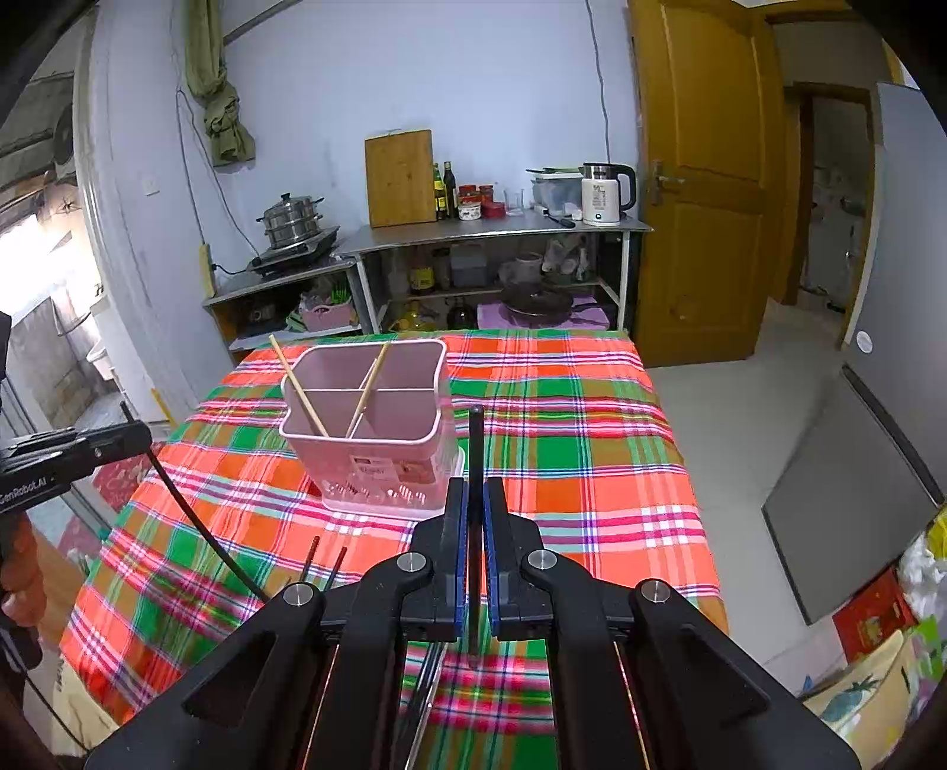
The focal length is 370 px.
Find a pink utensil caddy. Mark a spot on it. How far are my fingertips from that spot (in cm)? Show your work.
Where the fingertips would meet: pixel (473, 497), depth ~ 12.9 cm
Pink utensil caddy: pixel (396, 466), depth ~ 29.4 cm
Forward = object depth - fingertip depth = 29.4 - 12.9 = 16.5 cm
Right of the fingertips ~ -6.3 cm
Down from the fingertips ~ 2.1 cm
Distance = sqrt(forward**2 + right**2 + down**2) = sqrt(16.5**2 + (-6.3)**2 + 2.1**2) = 17.8 cm
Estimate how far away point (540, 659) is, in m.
0.217
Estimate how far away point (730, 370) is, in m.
1.576
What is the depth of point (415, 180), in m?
1.399
